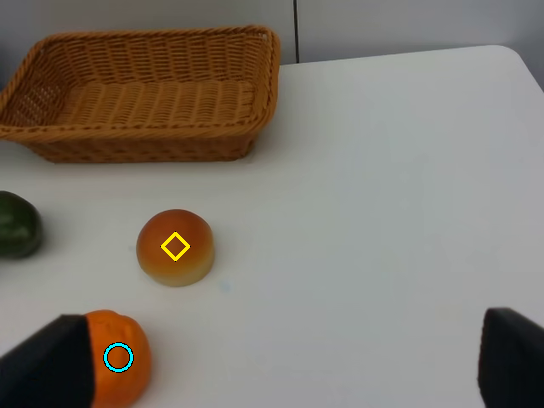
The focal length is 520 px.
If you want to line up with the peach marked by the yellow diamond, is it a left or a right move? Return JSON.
{"estimate": "left"}
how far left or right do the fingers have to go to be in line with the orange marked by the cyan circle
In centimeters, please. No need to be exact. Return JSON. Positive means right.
{"right_cm": -10}
